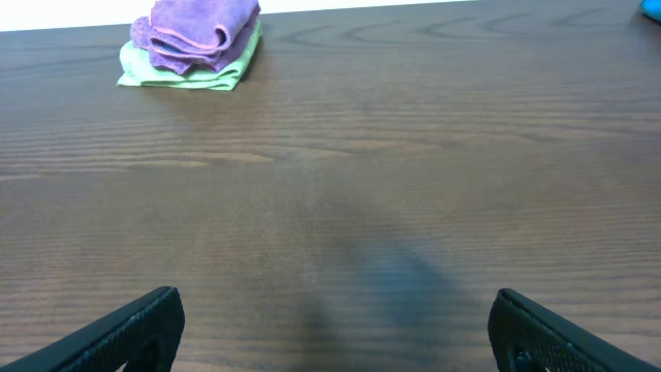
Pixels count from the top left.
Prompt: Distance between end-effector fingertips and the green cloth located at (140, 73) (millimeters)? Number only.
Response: 415

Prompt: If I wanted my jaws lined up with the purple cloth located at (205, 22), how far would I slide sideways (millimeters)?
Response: left by 137

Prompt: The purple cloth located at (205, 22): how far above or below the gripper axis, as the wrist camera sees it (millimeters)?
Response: up by 74

